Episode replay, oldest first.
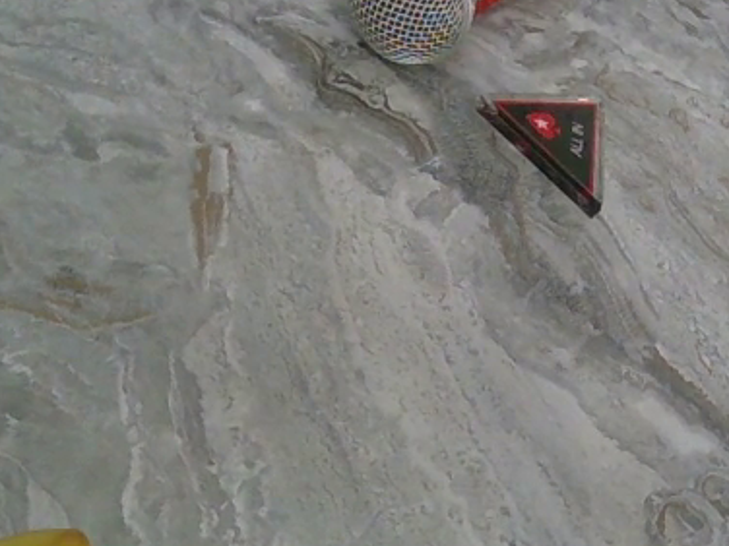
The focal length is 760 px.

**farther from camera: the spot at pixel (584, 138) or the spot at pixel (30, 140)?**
spot at pixel (584, 138)

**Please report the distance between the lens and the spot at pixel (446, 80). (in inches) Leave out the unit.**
13.0

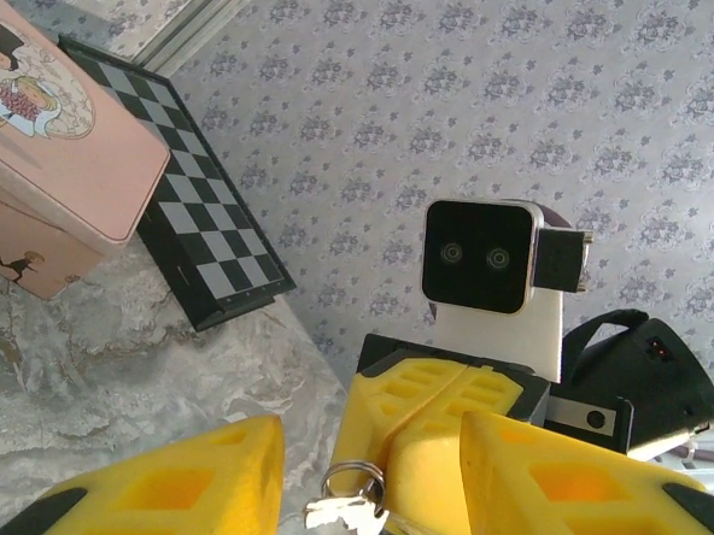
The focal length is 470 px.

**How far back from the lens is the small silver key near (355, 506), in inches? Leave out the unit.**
4.0

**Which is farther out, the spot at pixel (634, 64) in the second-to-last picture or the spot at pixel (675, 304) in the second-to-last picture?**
spot at pixel (634, 64) in the second-to-last picture

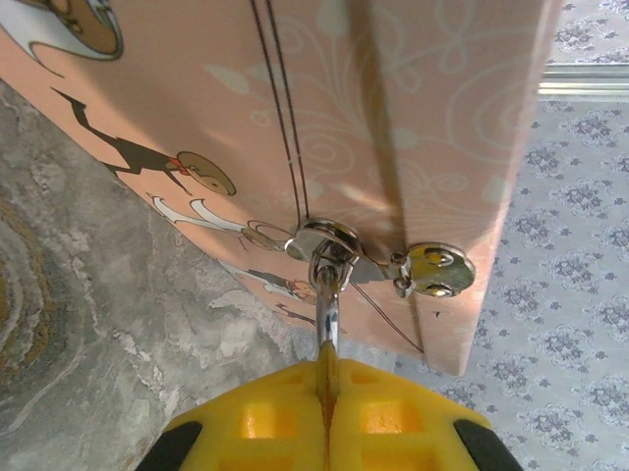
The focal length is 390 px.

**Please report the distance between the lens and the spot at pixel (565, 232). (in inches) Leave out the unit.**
23.4

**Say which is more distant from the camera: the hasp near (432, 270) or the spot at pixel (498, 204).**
hasp near (432, 270)

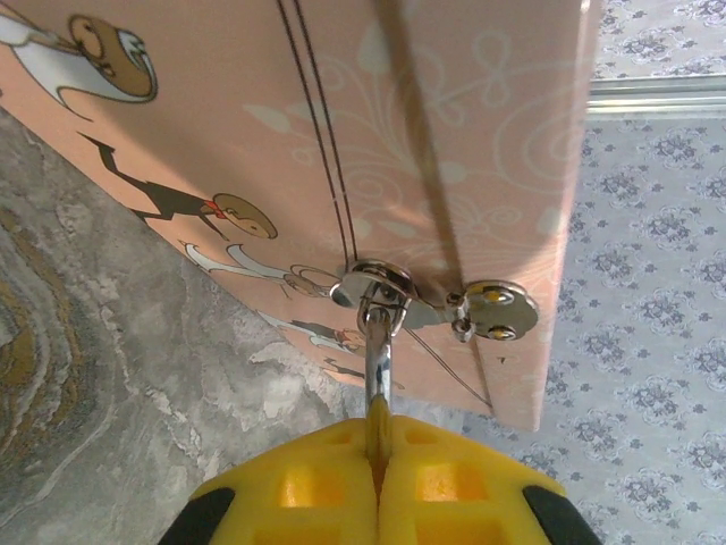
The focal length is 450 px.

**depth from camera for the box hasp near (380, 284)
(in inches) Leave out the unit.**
3.4

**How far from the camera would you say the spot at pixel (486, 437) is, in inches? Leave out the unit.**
24.6

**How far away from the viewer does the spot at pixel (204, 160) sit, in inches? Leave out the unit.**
2.7

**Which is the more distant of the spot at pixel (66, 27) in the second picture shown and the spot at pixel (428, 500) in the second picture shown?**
spot at pixel (66, 27) in the second picture shown

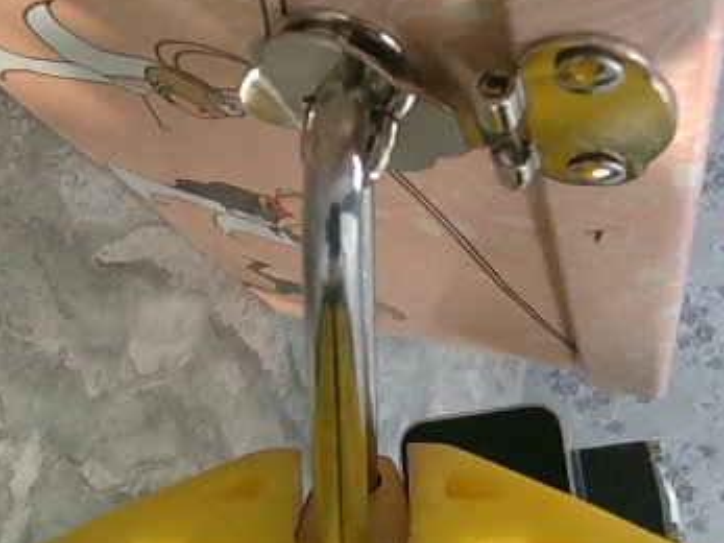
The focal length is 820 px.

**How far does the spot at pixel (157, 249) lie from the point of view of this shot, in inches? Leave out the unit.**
5.7

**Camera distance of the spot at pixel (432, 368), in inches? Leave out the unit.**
13.2

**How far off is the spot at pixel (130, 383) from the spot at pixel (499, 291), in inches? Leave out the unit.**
2.6

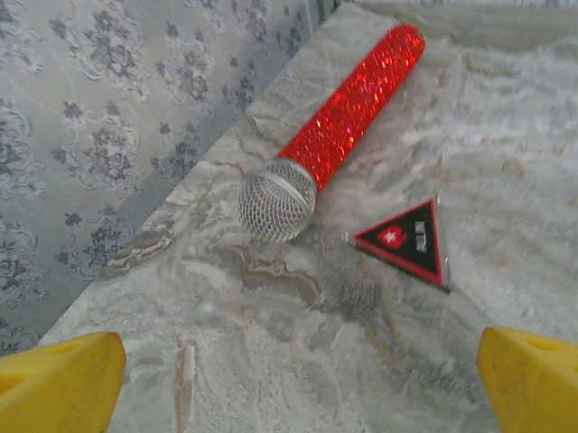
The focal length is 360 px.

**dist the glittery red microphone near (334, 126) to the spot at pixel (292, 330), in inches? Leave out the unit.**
5.5

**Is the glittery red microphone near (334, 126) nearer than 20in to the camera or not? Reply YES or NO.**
YES

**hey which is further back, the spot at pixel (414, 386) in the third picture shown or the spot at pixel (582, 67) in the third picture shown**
spot at pixel (582, 67) in the third picture shown

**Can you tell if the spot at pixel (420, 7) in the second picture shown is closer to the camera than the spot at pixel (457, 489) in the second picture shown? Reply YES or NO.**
NO

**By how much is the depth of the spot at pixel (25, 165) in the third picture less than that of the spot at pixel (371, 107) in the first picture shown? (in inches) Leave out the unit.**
9.2

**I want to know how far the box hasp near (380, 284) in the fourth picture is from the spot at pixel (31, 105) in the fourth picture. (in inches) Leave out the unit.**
2.5

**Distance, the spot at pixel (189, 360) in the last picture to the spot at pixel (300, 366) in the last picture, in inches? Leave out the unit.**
2.6

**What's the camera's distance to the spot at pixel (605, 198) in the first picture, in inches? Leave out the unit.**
12.8

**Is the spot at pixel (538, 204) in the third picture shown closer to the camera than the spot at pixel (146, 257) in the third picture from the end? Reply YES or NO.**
NO

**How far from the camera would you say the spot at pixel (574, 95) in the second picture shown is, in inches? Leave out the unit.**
25.1

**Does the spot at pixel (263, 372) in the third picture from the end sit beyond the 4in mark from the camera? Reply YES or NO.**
YES

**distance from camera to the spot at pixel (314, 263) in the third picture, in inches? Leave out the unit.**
3.4

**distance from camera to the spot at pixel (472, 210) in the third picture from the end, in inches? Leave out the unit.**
2.4

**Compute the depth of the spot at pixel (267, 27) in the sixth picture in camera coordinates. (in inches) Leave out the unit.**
16.5

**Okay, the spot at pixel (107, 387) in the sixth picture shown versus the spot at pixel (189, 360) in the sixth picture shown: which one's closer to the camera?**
spot at pixel (107, 387) in the sixth picture shown

